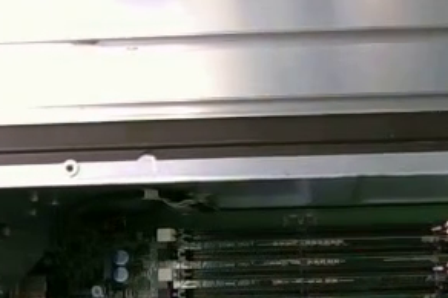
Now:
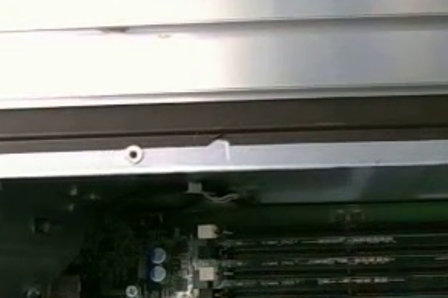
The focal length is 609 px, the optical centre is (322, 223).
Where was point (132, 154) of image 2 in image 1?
[69, 169]
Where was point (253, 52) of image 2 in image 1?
[215, 64]
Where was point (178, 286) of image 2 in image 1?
[141, 286]
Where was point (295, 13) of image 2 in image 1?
[254, 26]
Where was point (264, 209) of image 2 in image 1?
[222, 213]
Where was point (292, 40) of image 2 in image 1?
[251, 53]
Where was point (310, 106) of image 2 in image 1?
[229, 125]
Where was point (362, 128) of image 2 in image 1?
[276, 144]
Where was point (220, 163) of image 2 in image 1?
[147, 176]
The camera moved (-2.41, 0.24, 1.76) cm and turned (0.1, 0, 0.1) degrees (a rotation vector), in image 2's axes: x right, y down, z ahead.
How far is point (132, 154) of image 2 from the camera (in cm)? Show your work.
Same point in image 1: (69, 169)
Lens distortion: small
Without the rotation = (69, 169) rotated by (-0.1, 0, -0.1) degrees = (69, 171)
Disparity in x = 69 - 132 = -63 px
Pixels from centre = 69 - 322 = -253 px
Depth = (focal length · move right - pixels from centre · move ahead) / disparity = (609 · (-2.41) - (-253) · 1.76) / (-63) = (-1467.69 - (-445.28)) / (-63) = -1022.41 / (-63) = 16.2 cm
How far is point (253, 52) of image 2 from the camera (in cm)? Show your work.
Same point in image 1: (215, 64)
Lens distortion: small
Without the rotation = (215, 64) rotated by (-0.1, 0, -0.1) degrees = (215, 65)
Disparity in x = 215 - 253 = -38 px
Pixels from centre = 215 - 322 = -107 px
Depth = (focal length · move right - pixels from centre · move ahead) / disparity = (609 · (-2.41) - (-107) · 1.76) / (-38) = (-1467.69 - (-188.32)) / (-38) = -1279.37 / (-38) = 33.7 cm
